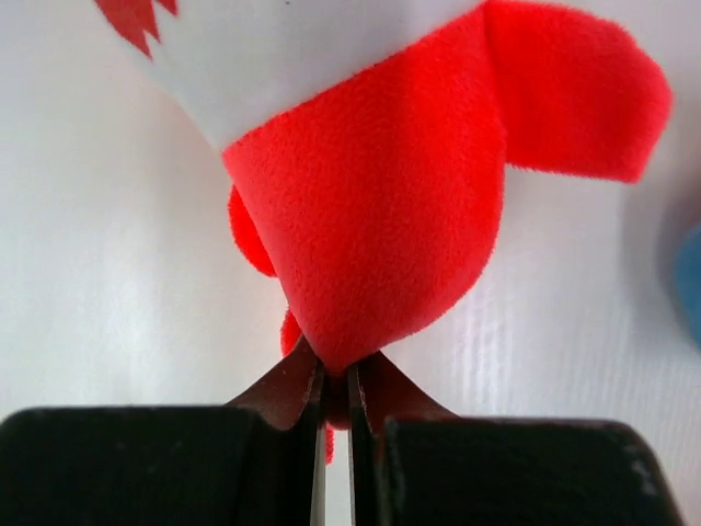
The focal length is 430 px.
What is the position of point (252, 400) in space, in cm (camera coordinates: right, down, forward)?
(-1.8, 2.5, 7.9)

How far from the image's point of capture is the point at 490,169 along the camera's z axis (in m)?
0.095

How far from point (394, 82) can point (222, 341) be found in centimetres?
15.3

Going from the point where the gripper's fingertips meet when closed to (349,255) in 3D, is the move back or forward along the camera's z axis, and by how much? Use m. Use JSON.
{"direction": "back", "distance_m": 0.055}

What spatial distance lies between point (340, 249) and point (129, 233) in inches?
5.68

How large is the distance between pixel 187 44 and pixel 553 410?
0.206 metres

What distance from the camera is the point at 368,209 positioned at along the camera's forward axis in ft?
0.299

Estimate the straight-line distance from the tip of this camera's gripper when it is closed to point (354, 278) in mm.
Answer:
57

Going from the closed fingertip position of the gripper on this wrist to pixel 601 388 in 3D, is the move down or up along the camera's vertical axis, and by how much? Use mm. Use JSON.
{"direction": "down", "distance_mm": 37}

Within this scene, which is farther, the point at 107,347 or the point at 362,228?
the point at 107,347

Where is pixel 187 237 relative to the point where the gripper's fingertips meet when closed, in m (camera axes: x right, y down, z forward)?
(-0.071, -0.034, 0.048)

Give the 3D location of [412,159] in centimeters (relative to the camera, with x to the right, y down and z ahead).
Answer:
(1.3, -2.2, 8.9)

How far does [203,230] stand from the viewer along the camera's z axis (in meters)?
0.196

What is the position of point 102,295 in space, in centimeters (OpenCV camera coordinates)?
(-11.7, 1.4, 20.1)

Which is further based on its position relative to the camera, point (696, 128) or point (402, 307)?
point (696, 128)

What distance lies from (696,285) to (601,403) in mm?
66

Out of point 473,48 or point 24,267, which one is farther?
point 24,267

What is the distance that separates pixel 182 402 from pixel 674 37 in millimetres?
275

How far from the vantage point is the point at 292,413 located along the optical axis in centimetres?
7.2

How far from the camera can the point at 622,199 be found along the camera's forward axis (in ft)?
0.621

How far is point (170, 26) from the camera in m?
0.081

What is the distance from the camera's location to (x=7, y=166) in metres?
0.195

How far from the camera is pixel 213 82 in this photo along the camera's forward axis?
0.085 metres

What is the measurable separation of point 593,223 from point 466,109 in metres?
0.132

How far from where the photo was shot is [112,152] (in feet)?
0.634
